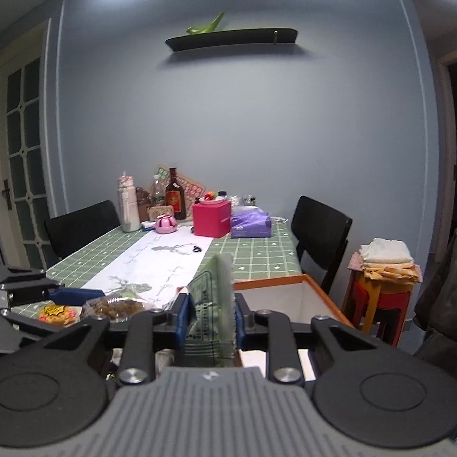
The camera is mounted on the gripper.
How wide must the gripper open to fit around the purple tissue pack? 96 millimetres.
Give the depth of the purple tissue pack relative to the camera. 944 millimetres.
Next: overall length of the purple tissue pack. 146 millimetres.
What's the pink box's width? 142 millimetres.
How far is the pink box from me, looking through this camera? 977 millimetres.
Tell me the distance from the viewpoint to the red stool. 902 millimetres.
